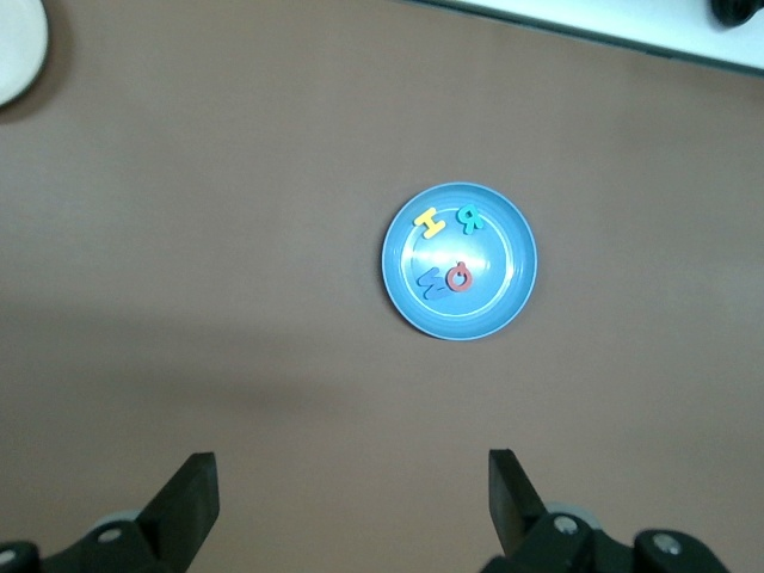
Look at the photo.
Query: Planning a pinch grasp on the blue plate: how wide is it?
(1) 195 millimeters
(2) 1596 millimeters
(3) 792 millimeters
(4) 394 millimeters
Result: 1
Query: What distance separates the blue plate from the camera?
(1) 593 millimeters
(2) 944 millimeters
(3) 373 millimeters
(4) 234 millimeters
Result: 1
